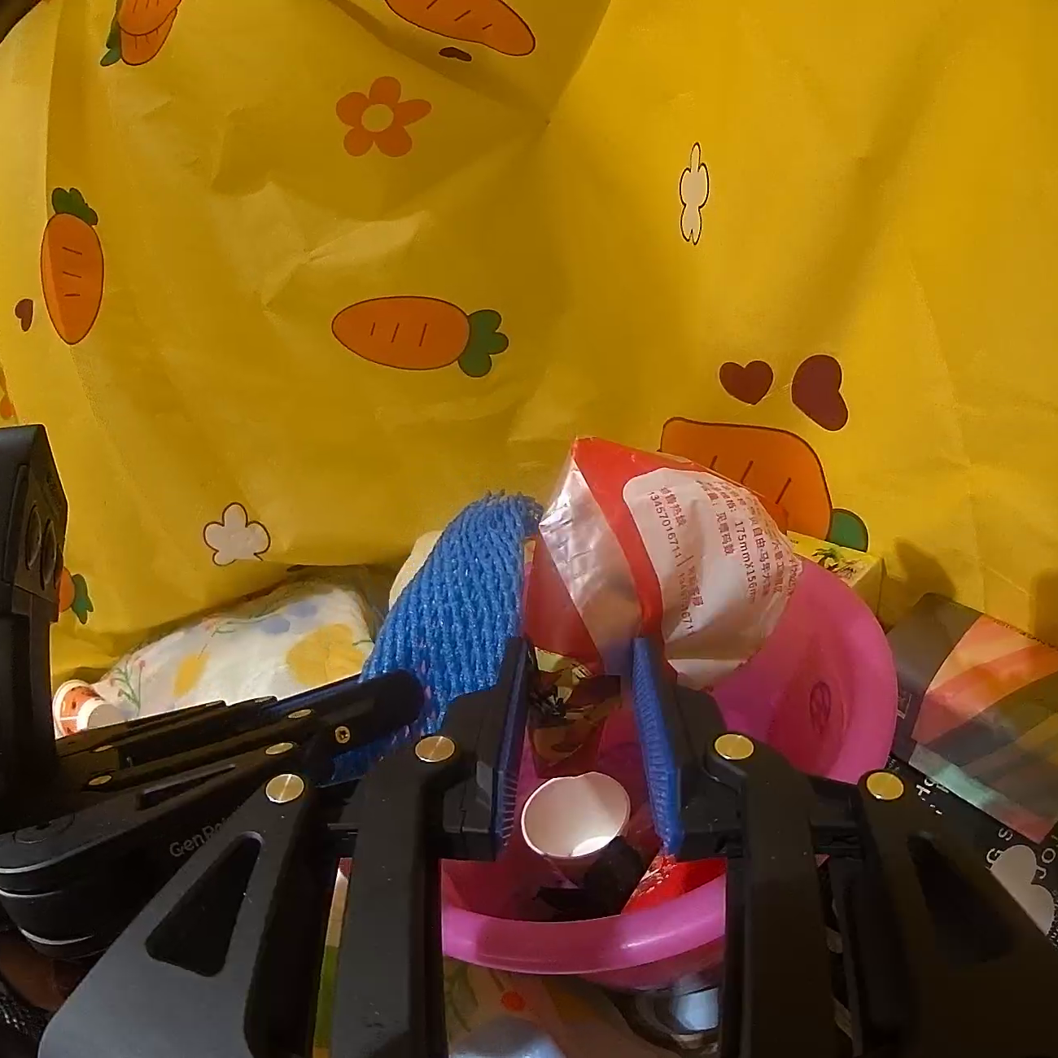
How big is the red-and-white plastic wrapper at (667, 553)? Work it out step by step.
Real size ≈ 5.8 cm
Opposite edges: (618, 673), (703, 467)
Size in the image = √((703 − 618)² + (673 − 467)²) = 223 px
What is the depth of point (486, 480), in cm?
52.4
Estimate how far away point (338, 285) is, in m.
0.40
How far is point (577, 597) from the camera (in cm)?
11.6
